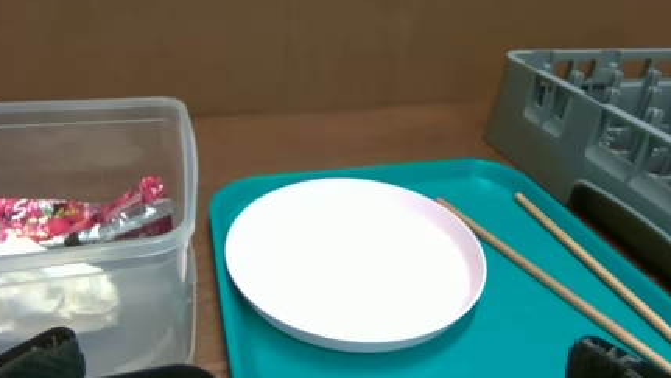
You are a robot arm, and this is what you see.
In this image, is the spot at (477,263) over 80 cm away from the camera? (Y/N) N
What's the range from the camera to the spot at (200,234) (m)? around 0.402 m
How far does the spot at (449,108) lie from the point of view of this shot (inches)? around 26.8 in
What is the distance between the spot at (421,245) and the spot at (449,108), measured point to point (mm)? around 337 mm
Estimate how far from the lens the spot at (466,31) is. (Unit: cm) around 65.2 cm
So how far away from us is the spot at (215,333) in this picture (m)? around 0.320 m
